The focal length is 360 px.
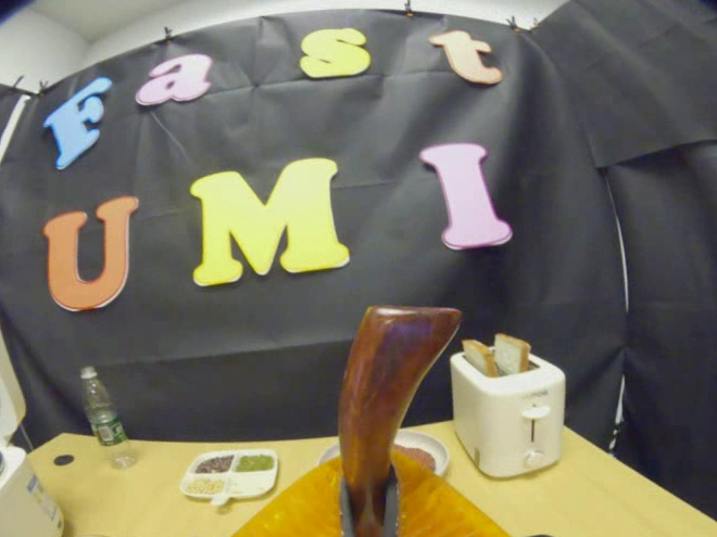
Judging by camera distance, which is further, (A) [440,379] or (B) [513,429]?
(A) [440,379]

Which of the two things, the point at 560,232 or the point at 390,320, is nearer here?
the point at 390,320

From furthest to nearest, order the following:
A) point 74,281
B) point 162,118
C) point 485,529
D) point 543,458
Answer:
point 162,118
point 74,281
point 543,458
point 485,529

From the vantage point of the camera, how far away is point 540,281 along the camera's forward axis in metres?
0.78

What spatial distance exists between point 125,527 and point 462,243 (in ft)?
2.89

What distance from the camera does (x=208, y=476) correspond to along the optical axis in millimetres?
423

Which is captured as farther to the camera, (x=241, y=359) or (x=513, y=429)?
(x=241, y=359)

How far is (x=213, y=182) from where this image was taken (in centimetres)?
78.3

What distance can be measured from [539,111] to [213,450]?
4.168ft

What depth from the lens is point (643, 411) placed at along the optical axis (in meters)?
0.63

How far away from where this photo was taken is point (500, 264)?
774mm

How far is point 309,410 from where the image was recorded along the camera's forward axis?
0.69 metres

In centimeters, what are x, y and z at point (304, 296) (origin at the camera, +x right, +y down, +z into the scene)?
(-11.6, 6.8, 74.1)

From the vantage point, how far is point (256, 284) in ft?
2.45

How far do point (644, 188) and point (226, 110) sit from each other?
3.641 feet

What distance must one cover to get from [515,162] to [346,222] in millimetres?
476

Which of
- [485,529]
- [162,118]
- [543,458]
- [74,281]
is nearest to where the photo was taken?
[485,529]

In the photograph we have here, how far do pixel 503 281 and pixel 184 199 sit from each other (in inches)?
31.62

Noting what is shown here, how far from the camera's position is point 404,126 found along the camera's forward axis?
0.82 meters

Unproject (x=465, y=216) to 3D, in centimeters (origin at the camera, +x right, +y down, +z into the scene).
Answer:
(24.4, -14.2, 77.0)

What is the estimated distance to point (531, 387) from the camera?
359 mm

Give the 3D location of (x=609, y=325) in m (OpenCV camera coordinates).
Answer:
(0.682, 0.147, 0.750)

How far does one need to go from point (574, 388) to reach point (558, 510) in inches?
23.57
